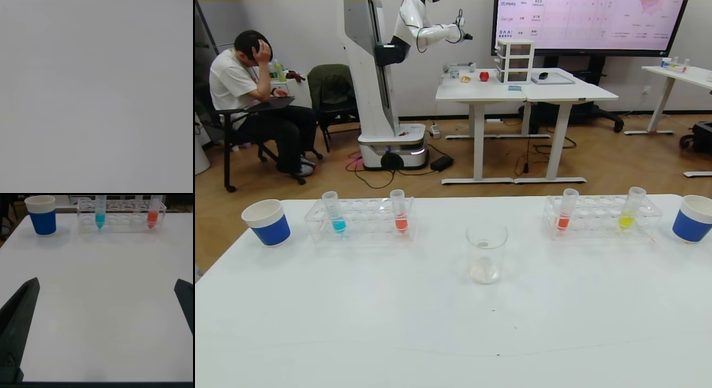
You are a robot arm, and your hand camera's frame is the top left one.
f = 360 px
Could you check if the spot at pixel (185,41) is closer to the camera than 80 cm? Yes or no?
Yes.

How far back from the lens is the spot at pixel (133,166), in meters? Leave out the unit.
0.273

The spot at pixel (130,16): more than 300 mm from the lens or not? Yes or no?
Yes.

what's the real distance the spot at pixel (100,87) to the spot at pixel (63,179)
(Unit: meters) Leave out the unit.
0.101

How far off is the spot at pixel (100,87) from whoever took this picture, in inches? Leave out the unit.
12.9

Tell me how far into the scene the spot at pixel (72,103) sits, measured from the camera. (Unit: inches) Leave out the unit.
12.1

